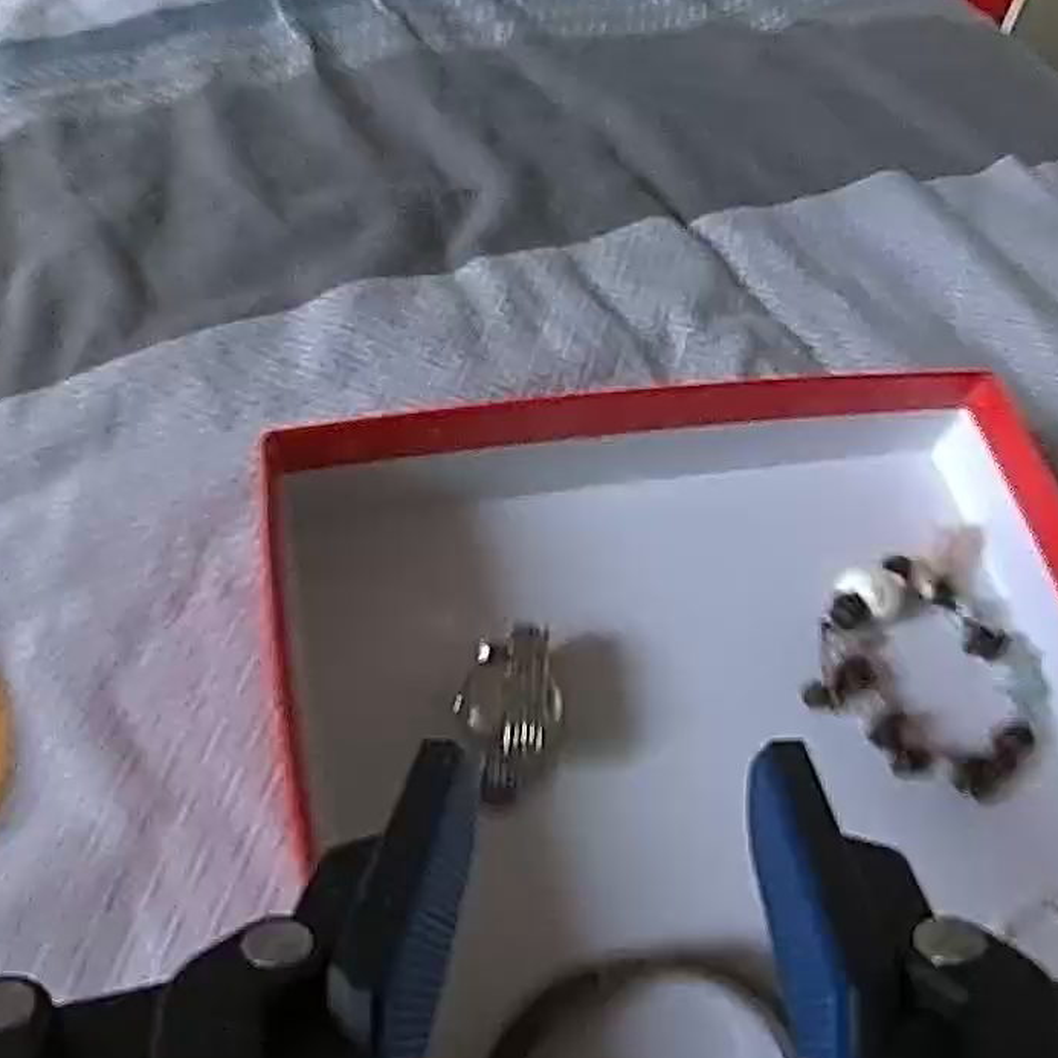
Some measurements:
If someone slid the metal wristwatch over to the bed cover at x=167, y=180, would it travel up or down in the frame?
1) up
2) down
1
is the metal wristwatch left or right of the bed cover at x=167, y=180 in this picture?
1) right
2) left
1
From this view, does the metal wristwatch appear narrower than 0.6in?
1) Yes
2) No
2
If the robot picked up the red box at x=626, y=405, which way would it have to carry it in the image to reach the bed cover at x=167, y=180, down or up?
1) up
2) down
1
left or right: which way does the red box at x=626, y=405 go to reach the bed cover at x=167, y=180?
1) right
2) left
2
